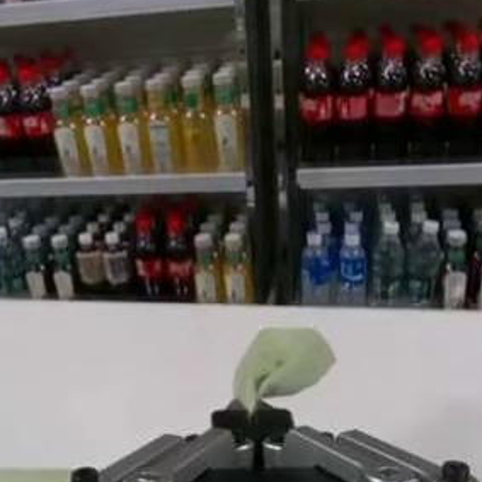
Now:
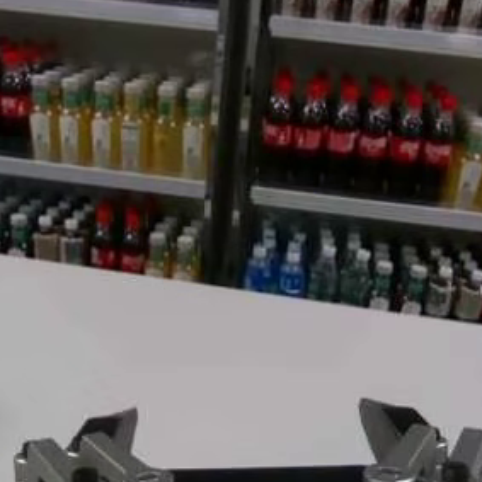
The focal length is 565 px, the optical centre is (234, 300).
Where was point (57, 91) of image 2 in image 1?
[77, 101]
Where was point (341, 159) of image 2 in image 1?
[392, 124]
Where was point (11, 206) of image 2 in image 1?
[50, 228]
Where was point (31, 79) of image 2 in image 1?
[50, 93]
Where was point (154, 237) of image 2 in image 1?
[199, 239]
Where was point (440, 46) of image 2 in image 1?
out of view
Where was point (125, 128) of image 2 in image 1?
[152, 128]
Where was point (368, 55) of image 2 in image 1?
[408, 2]
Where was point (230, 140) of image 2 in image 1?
[266, 123]
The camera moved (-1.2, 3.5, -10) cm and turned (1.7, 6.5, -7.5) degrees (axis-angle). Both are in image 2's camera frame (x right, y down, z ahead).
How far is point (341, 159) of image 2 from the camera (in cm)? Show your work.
Match in image 1: (392, 124)
Lens distortion: small
Corrected for the turn = (392, 124) rotated by (-1.7, -6.5, 7.5) degrees = (343, 164)
Disparity in y = 164 - 159 = 5 px, too small to triangulate
Depth ~ 125.7 cm
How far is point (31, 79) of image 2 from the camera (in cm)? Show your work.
Match in image 1: (50, 93)
Lens distortion: small
Corrected for the turn = (50, 93) rotated by (-1.7, -6.5, 7.5) degrees = (8, 76)
Disparity in x = 8 - 31 = -23 px
Pixels from centre = 8 - 234 = -226 px
Depth = (focal length * move right - pixels from centre * move ahead) / disparity = (565 * (-1.2) - (-226) * (-10)) / (-23) = (-678 - 2260) / (-23) = -2938 / (-23) = 127.7 cm
